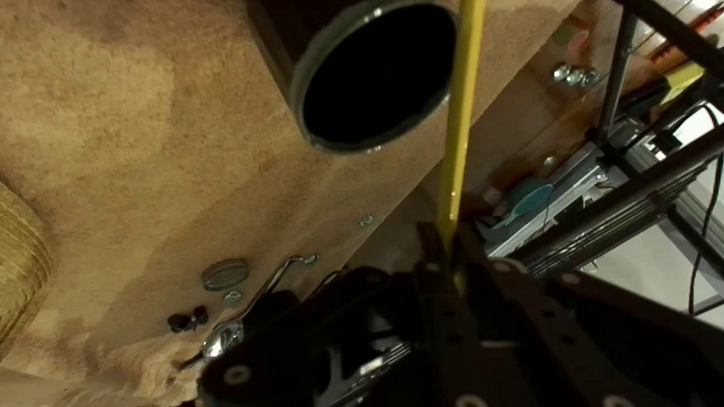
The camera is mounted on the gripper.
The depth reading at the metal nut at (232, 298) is 0.454 m.
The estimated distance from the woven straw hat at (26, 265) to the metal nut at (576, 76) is 0.463 m.
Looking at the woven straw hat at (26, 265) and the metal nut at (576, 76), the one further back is the metal nut.
